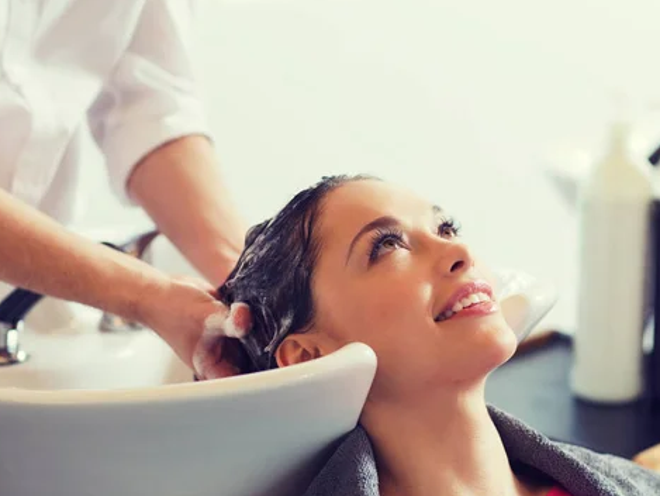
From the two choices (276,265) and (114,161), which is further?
(114,161)

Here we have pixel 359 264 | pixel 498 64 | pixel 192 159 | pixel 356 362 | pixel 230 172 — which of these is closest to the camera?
pixel 356 362

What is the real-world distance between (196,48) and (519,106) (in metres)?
0.77

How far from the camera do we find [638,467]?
1319 millimetres

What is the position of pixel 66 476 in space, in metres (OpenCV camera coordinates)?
(-0.21, 0.18, 0.92)

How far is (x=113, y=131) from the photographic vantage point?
157 cm

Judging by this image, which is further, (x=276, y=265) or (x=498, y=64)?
(x=498, y=64)

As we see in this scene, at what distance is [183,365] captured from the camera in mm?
1436

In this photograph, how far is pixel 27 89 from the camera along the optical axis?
55.7 inches

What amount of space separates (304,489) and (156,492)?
155 mm

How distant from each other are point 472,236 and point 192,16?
2.58ft

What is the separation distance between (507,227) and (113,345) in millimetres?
1027

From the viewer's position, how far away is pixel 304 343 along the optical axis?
1.12 m

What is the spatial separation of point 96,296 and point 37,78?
0.38m

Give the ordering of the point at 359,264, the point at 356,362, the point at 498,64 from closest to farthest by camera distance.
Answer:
the point at 356,362, the point at 359,264, the point at 498,64

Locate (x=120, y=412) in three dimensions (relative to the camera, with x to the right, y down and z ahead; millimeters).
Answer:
(-157, 123, 869)

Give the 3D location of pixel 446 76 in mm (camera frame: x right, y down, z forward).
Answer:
(221, -323, 2170)

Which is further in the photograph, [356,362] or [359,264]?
[359,264]

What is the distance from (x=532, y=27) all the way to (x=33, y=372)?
1.33m

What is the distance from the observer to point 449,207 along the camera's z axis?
2196 mm

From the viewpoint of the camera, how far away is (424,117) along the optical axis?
214 cm

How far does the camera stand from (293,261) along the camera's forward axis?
114cm

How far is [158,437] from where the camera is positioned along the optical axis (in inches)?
35.1
